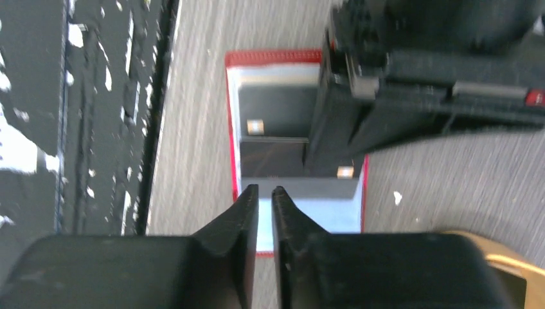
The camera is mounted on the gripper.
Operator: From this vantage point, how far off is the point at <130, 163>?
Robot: 21.1 cm
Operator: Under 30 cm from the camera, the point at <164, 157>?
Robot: yes
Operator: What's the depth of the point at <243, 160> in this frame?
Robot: 20.0 cm
